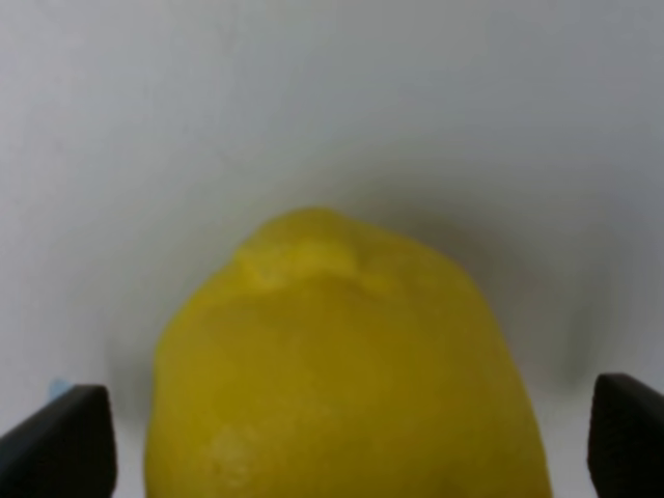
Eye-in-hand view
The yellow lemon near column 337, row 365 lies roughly 1.4 inches from the fingertips.
